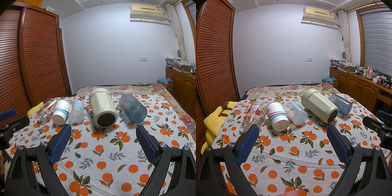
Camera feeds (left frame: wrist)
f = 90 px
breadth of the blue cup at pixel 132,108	6.1 centimeters
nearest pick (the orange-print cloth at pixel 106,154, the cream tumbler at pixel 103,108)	the orange-print cloth
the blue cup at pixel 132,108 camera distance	27.1 centimeters
